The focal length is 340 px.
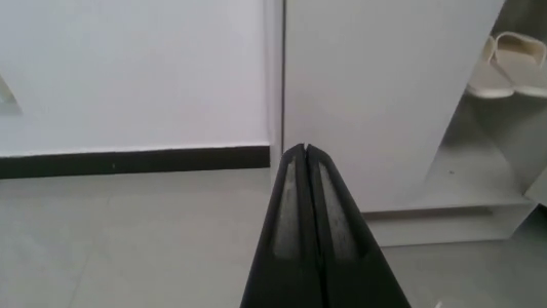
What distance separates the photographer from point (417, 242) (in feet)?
2.105

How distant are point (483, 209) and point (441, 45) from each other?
1.480 ft

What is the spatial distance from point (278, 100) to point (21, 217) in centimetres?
62.3

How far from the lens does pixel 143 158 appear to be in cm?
71.7

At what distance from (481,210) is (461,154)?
0.442 ft

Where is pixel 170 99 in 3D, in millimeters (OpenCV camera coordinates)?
(-198, -105, 646)

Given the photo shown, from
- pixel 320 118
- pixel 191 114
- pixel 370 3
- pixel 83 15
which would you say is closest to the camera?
pixel 370 3

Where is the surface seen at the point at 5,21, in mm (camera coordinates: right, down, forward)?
(-429, -212, 540)

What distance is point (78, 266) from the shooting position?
60.4 cm

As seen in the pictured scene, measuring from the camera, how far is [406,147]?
459 millimetres

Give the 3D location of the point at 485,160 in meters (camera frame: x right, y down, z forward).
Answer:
(0.402, 0.012, 0.622)

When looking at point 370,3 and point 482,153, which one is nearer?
point 370,3

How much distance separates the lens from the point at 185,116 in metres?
0.672

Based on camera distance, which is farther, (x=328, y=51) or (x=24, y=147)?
(x=24, y=147)

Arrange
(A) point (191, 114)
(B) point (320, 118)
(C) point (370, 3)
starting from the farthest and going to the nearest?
1. (A) point (191, 114)
2. (B) point (320, 118)
3. (C) point (370, 3)

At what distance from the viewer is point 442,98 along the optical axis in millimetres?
409

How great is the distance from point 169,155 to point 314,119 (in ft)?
1.356

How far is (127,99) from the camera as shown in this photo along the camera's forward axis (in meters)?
0.640

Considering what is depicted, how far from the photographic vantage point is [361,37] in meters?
0.348

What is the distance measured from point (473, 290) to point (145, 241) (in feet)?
2.048

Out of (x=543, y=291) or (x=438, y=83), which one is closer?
(x=438, y=83)

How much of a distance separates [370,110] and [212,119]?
366 mm

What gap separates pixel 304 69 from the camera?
36.5 cm
